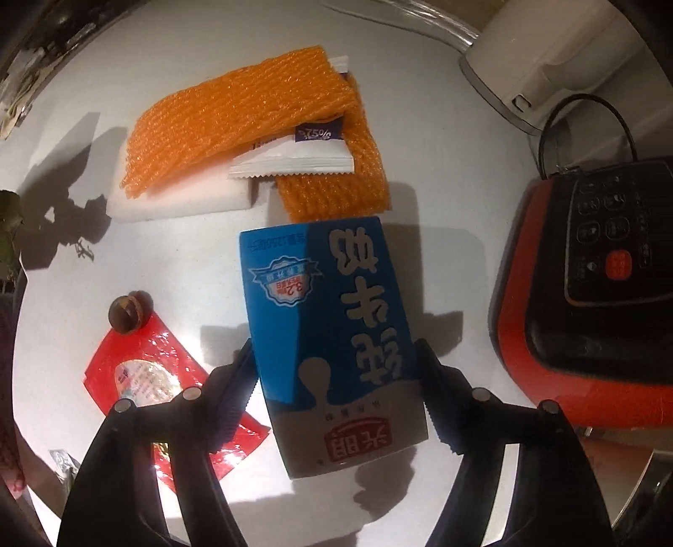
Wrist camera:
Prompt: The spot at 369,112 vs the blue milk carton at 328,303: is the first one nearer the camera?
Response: no

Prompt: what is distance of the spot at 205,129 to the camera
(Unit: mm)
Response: 102 millimetres

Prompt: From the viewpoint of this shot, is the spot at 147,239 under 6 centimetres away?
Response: no

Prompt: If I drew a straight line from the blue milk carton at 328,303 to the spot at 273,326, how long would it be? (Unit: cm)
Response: 2.2 centimetres

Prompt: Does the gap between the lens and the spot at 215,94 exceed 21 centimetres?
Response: no

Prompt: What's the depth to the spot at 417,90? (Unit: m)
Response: 0.187 metres

